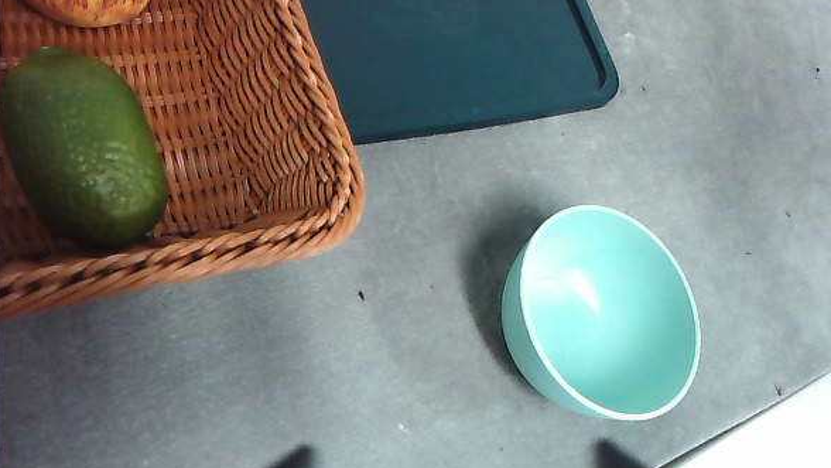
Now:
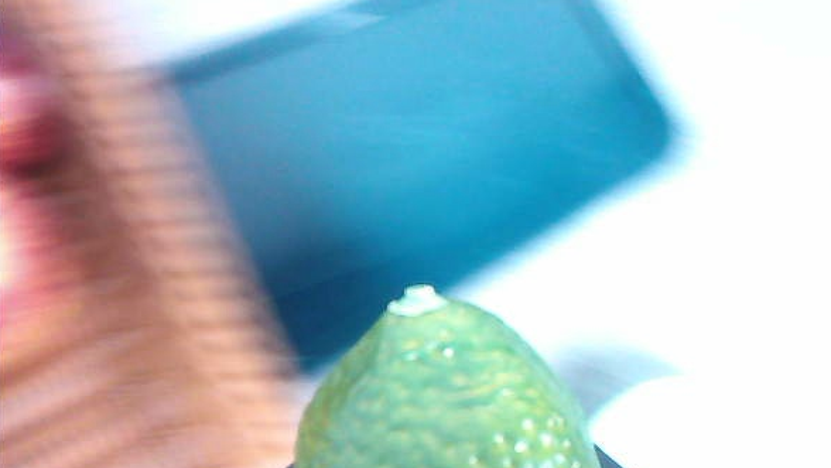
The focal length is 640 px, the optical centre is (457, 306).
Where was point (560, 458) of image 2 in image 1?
moved
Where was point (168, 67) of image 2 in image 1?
out of view
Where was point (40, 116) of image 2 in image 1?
out of view
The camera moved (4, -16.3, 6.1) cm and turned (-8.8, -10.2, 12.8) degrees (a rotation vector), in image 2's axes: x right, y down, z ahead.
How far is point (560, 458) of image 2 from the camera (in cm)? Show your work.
Same point in image 1: it moved, so can't triangulate
Depth by eye ≈ 9.4 cm
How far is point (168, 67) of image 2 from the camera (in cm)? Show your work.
Same point in image 1: out of view, so can't triangulate
Depth by eye ≈ 30.7 cm
